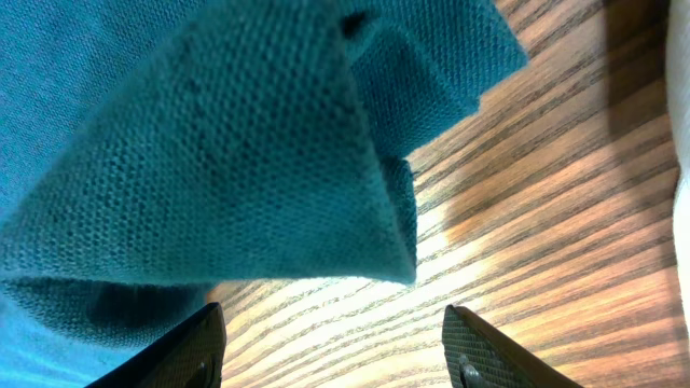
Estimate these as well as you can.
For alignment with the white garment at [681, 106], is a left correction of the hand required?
No.
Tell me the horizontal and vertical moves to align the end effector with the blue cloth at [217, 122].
Left 0.020 metres, up 0.058 metres.
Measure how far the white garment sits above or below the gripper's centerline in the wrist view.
Up 0.059 metres.
